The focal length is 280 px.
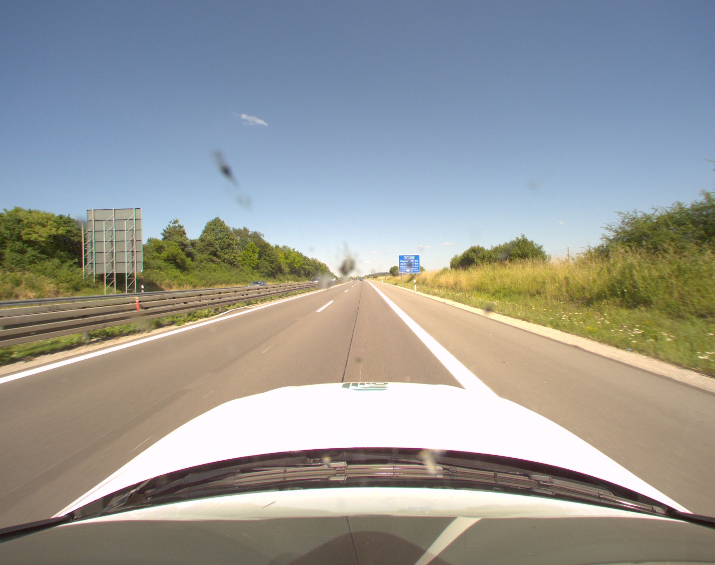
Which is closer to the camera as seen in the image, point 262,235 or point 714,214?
point 714,214

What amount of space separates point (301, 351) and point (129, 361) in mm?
3199

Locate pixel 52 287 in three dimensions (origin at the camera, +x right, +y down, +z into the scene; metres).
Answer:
(-22.99, 0.38, 21.79)

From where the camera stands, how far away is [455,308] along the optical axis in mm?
12300

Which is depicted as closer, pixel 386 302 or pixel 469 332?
pixel 469 332

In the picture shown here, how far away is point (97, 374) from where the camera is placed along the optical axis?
4.79 m

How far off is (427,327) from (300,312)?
6309 millimetres

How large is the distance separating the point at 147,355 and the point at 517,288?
14.8 m

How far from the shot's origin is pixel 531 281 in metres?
13.3

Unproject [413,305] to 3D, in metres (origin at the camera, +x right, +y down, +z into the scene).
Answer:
(2.79, 1.14, 14.11)

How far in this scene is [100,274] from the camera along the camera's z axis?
92.8 feet

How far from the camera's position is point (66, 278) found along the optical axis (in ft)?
78.1

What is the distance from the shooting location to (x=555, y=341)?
20.5 feet

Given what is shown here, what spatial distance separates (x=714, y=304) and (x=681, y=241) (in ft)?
13.7

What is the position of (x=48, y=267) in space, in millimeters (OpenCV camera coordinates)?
(-25490, -1234, 23767)

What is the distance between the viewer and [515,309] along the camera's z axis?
1039cm

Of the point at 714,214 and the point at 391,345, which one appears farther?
the point at 714,214

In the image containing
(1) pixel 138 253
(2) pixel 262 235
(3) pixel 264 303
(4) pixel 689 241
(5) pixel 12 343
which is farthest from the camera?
(2) pixel 262 235

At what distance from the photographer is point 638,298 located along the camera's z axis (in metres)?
8.10

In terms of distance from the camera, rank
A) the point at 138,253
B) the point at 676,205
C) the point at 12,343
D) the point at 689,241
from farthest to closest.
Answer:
the point at 138,253 > the point at 676,205 > the point at 689,241 > the point at 12,343

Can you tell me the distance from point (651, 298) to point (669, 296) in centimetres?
36

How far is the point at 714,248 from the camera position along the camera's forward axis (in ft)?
24.2

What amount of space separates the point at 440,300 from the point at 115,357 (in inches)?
559
